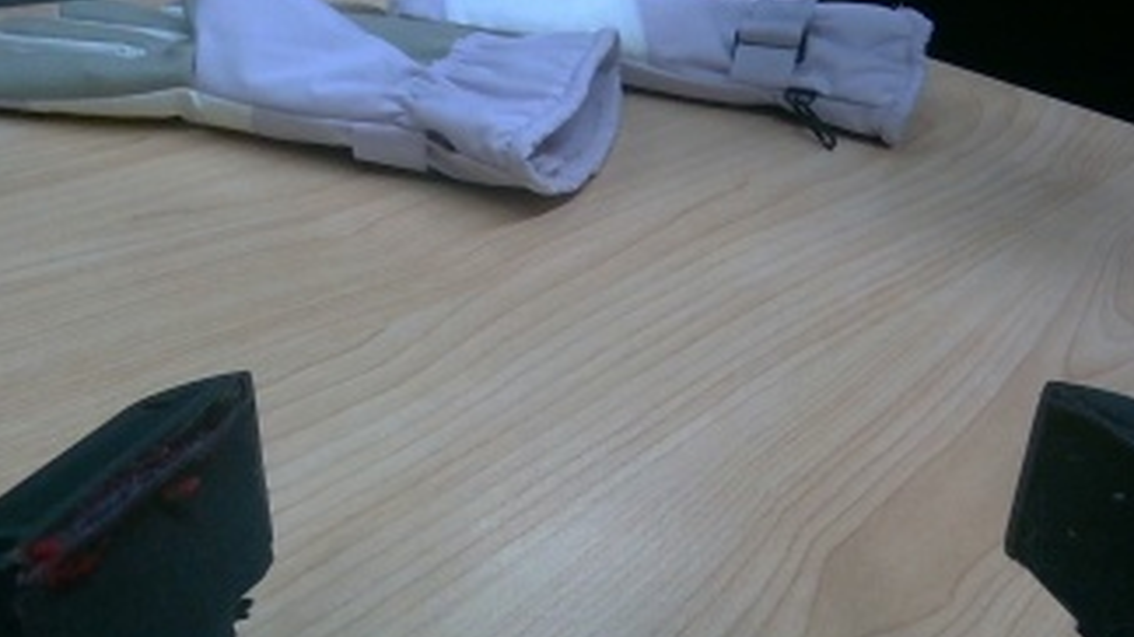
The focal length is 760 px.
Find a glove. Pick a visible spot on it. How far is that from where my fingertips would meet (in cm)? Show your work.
Where the fingertips would meet: pixel (632, 429), depth ≈ 11.4 cm
Glove: pixel (806, 54), depth ≈ 32.4 cm
Forward = object depth − fingertip depth = 32.4 − 11.4 = 21.0 cm
Right of the fingertips ≈ 9.3 cm
Down from the fingertips ≈ -14.6 cm
Straight-line distance = √(forward² + right² + down²) = √(21.0² + 9.3² + (-14.6)²) = 27.2 cm
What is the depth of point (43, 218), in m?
0.235
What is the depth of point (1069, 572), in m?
0.080
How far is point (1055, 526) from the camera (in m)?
0.081
